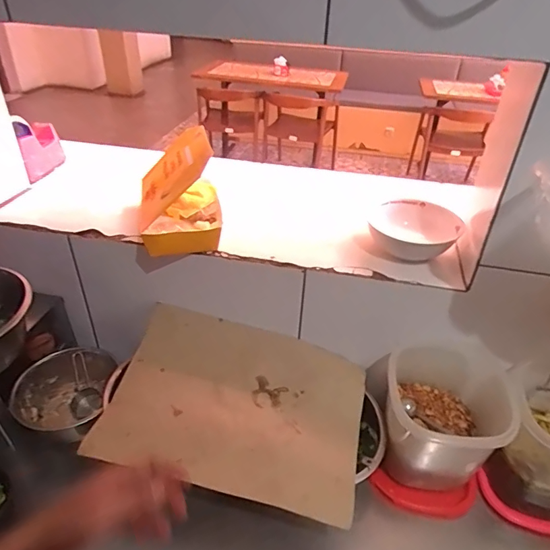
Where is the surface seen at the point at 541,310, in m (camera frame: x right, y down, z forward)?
(0.373, 0.050, 0.618)

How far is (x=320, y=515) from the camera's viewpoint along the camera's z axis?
22.53 inches

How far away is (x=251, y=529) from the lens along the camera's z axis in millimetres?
627

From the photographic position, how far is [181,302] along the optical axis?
0.791 m

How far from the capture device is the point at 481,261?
60.5cm

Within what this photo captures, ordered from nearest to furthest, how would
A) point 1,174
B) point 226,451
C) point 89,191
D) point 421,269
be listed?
point 226,451 → point 421,269 → point 89,191 → point 1,174

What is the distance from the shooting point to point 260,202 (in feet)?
3.608

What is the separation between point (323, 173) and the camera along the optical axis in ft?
3.318

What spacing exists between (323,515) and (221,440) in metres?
0.170

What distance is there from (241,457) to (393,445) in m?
0.227

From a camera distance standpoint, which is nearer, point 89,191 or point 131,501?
point 131,501

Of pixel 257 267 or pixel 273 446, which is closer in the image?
pixel 273 446

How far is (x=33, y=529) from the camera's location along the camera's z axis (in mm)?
403

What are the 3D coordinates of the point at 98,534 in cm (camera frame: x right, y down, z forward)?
(-16.7, 24.5, 41.7)

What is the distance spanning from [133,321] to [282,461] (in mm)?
410

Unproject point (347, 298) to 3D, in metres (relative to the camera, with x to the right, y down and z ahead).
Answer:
(0.115, 0.038, 0.699)

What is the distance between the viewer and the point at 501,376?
701mm

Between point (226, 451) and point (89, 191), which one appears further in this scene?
point (89, 191)

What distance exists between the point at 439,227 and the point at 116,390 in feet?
1.938

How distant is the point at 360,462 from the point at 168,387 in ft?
1.039

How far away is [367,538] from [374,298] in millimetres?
346

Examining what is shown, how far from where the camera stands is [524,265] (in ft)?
1.949

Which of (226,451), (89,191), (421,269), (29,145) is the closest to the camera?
(226,451)
